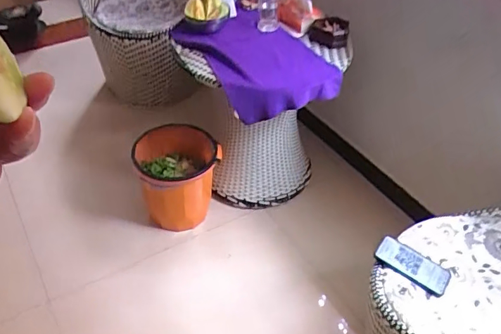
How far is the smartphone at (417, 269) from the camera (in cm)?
105.9
